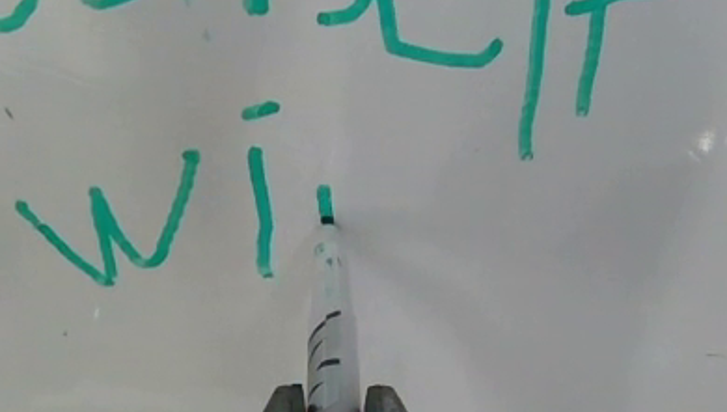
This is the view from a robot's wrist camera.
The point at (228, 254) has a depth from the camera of 199 millimetres.
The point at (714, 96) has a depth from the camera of 171 millimetres.
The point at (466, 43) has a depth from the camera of 167 millimetres.
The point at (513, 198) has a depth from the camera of 187 millimetres.
